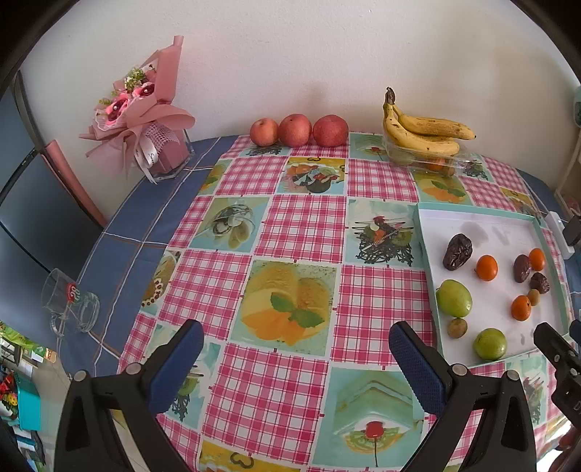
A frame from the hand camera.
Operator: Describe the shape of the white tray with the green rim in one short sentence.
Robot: The tray is roughly rectangular with rounded corners.
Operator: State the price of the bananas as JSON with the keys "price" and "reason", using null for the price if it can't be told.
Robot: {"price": null, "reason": "The photo doesn't show what the bananas cost, so I can't tell."}
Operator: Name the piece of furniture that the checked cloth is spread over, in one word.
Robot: Table
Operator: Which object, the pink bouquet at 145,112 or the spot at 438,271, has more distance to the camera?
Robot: The pink bouquet at 145,112
